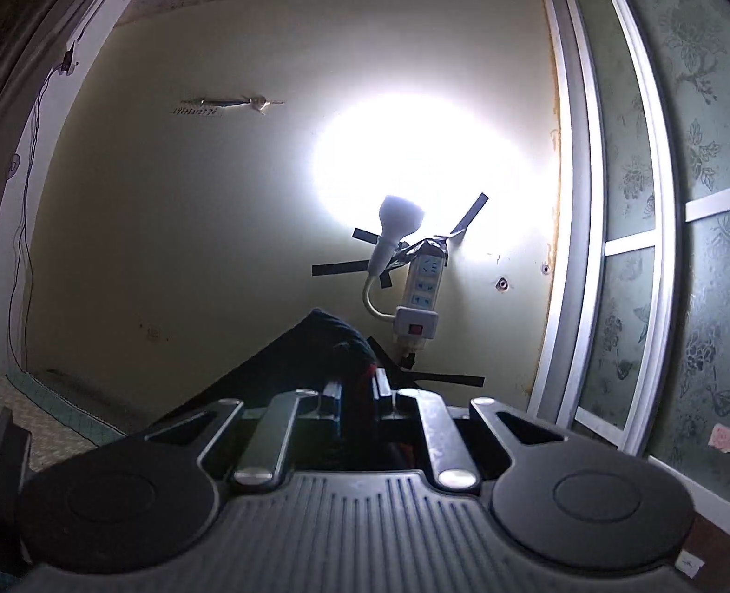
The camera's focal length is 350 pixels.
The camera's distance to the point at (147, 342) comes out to 668 mm.
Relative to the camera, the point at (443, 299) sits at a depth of 637 mm.
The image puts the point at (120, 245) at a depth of 667 mm.
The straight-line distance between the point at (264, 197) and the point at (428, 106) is 407 mm.
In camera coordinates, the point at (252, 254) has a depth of 672 mm.
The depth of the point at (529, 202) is 625 mm.
